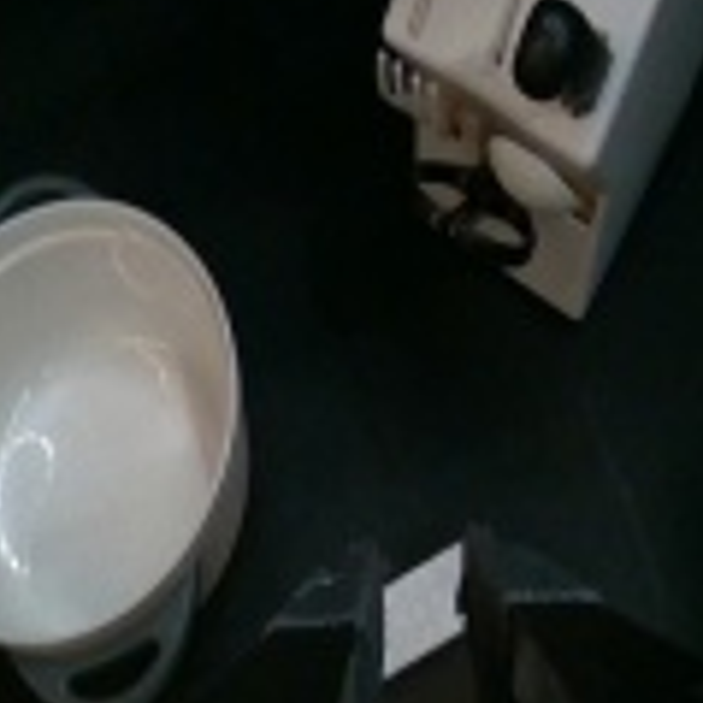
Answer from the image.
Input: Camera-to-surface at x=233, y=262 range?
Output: Close to 0.384 meters.
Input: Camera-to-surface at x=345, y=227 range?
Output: Close to 0.385 meters.
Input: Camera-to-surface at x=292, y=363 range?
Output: Close to 0.362 meters.
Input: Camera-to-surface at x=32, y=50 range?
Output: Close to 0.444 meters.
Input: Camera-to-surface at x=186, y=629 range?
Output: Close to 0.310 meters.
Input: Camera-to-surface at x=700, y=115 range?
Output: Close to 0.388 meters.
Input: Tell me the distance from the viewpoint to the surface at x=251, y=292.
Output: Close to 0.378 meters.
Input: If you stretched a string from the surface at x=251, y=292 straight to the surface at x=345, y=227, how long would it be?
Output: About 0.044 meters.
